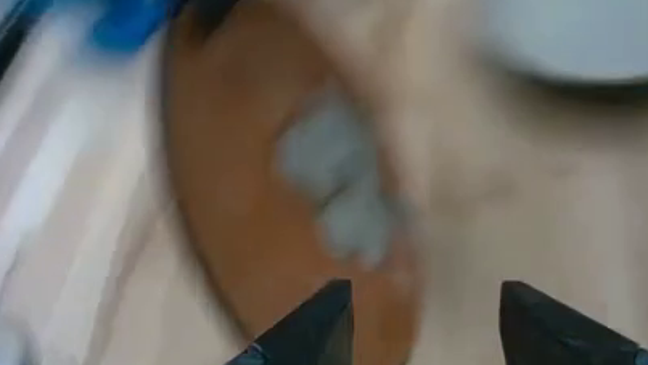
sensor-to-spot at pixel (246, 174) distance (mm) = 231
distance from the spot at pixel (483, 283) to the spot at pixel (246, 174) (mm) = 169
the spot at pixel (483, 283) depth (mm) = 314
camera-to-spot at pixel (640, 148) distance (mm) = 330
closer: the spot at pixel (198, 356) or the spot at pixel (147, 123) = spot at pixel (198, 356)
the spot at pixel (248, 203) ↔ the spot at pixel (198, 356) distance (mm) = 162
